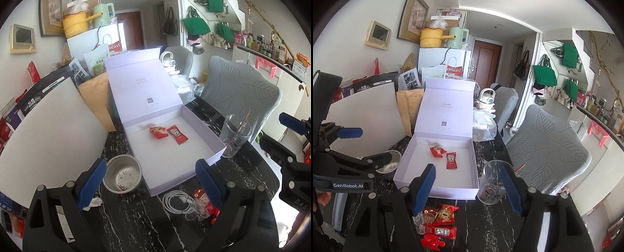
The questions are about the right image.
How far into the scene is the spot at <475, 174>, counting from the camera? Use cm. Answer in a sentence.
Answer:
The spot at <475, 174> is at a depth of 33.0 cm.
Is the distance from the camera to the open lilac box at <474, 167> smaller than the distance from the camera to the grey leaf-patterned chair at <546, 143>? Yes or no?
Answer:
yes
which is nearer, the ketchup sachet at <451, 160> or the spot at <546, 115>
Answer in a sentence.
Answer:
In this photo, of the ketchup sachet at <451, 160> and the spot at <546, 115>, the one closer to the camera is the ketchup sachet at <451, 160>.
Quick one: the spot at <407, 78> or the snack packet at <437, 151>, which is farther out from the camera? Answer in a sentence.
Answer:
Comparing how far the snack packet at <437, 151> and the spot at <407, 78> are from the camera, the farther is the spot at <407, 78>.
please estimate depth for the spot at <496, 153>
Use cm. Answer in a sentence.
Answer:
Along the camera's viewing axis, the spot at <496, 153> is 48.8 cm out.
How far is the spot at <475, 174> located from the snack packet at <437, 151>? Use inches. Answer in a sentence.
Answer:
The vector from the spot at <475, 174> to the snack packet at <437, 151> has a length of 6.0 in.
